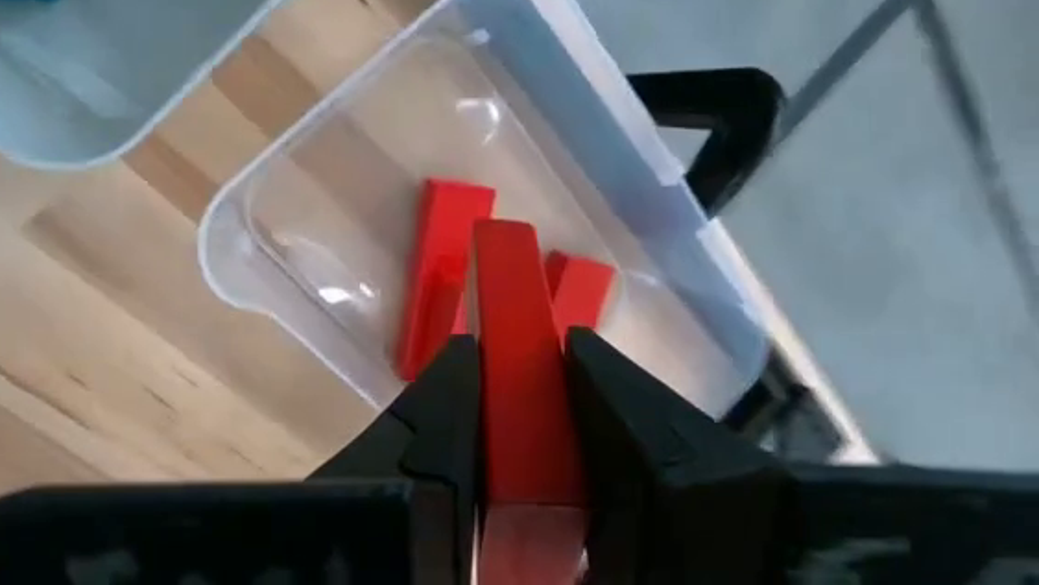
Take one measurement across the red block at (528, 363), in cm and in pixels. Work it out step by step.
Real size: about 1.3 cm
Edges: (482, 366), (563, 361)
Apparent size = sqrt((563 - 482)^2 + (366 - 361)^2) = 81 px
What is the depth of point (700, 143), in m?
0.304
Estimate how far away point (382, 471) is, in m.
0.060
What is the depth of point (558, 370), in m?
0.092
